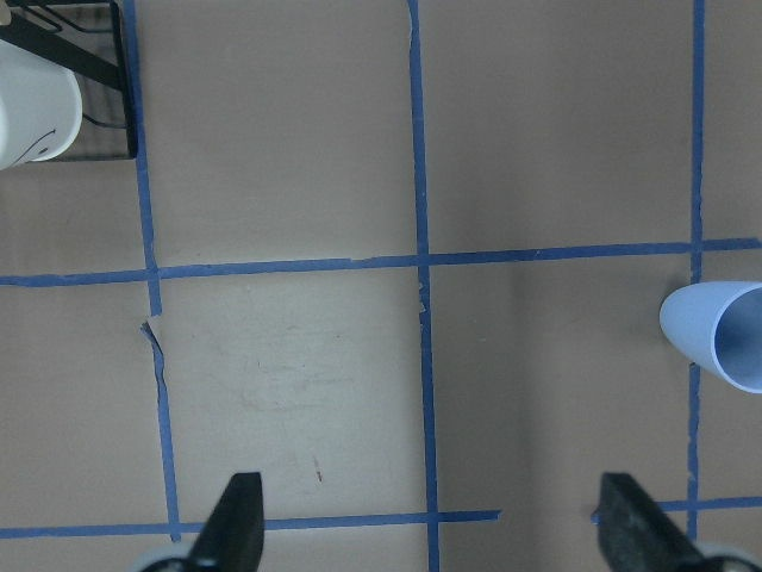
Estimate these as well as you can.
Measured left/right from the fingertips, the cup @ (x=710, y=321) sits 21.8 cm to the right.
The fingertips would draw level with the cup @ (x=710, y=321) after a forward move of 23.7 cm.
The gripper's vertical error to the cup @ (x=710, y=321), expressed in its own frame, is 0.7 cm up.
